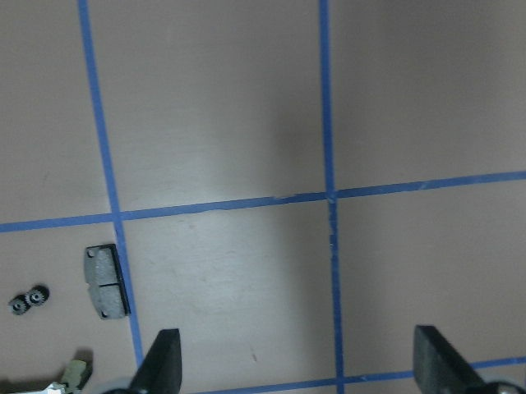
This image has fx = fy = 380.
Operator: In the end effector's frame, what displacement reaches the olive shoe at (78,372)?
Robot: 0.231 m left, 0.175 m down, 0.260 m forward
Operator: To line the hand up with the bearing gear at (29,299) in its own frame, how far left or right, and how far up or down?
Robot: 0.284 m left, 0.088 m down
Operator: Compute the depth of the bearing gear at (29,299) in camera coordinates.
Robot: 0.433 m
